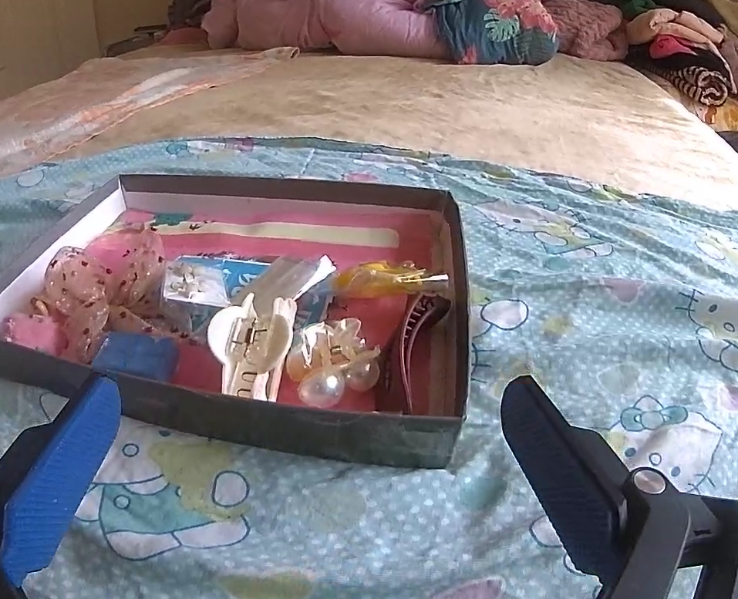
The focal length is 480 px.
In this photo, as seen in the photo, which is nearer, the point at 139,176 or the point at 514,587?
the point at 514,587

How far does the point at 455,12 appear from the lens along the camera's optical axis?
105.2 cm

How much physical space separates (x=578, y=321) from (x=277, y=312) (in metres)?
0.189

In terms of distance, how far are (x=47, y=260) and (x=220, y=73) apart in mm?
863

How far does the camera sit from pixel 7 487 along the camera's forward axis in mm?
59

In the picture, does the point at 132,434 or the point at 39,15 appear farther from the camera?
the point at 39,15

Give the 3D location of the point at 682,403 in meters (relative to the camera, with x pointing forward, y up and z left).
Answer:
(0.223, -0.064, -0.180)

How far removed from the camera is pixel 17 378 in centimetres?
21.9

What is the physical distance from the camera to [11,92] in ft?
5.860

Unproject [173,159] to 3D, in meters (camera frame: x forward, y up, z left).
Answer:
(0.509, 0.164, 0.231)

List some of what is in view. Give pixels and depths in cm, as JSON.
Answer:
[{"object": "bed", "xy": [390, 112], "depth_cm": 65.3}]

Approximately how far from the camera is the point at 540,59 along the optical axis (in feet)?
3.585

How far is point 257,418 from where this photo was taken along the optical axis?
0.654ft

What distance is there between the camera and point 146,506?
18.2 centimetres

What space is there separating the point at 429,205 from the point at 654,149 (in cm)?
47.6

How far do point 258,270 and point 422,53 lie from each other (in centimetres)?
101.7

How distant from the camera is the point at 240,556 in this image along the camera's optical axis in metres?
0.165
